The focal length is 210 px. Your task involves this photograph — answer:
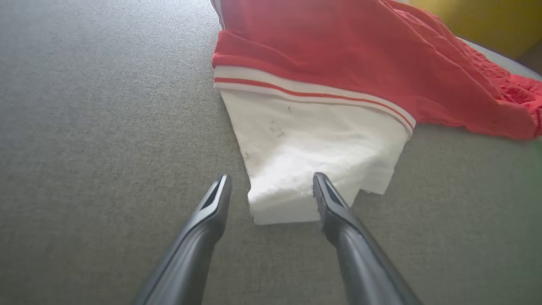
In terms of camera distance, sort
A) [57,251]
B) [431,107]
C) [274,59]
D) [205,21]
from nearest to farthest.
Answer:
[57,251]
[274,59]
[431,107]
[205,21]

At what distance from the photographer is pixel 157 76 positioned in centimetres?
15.0

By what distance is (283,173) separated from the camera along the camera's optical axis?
0.117m

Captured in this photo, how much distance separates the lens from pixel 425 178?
0.531 feet

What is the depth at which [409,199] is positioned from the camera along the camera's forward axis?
5.95 inches

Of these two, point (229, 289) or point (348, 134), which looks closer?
point (229, 289)

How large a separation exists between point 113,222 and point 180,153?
1.95 inches

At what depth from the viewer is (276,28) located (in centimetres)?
15.4

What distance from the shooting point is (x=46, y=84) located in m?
0.129

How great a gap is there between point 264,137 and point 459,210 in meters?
0.164

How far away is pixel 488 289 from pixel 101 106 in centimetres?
30.4

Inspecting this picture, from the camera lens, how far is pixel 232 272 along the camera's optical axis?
0.111m

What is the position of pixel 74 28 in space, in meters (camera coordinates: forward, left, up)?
(0.163, 0.166, 0.112)

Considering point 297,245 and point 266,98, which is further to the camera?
point 266,98

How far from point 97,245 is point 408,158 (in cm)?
21.4

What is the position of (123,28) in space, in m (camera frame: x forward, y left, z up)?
(0.172, 0.128, 0.116)

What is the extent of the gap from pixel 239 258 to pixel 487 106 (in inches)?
10.02

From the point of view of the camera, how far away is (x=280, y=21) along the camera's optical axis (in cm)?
15.3

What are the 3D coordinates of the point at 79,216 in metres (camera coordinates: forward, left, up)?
(0.101, 0.098, -0.028)

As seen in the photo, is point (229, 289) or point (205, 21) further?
point (205, 21)

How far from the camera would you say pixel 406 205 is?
0.487 feet

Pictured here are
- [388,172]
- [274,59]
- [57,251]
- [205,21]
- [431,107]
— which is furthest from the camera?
[205,21]

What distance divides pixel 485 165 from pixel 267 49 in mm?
225
